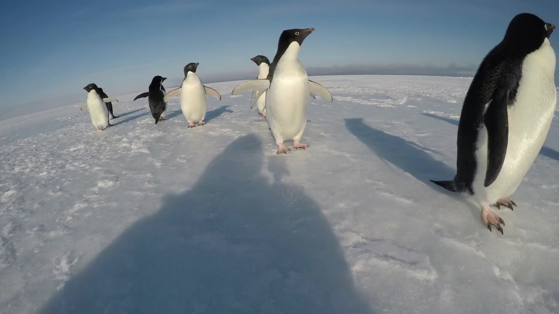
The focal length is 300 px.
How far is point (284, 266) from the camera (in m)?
0.811
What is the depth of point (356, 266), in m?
0.803
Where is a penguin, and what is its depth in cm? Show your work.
Pixel: (505, 117)
Edges: (483, 222), (535, 16)
Span in the image = sqrt((535 - 483)^2 + (222 - 16)^2) = 212 px
Real span ≈ 62.0 cm
Depth = focal length * real span / span in the image = 300 * 62.0 / 212 = 87.7 cm
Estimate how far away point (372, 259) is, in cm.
82.0
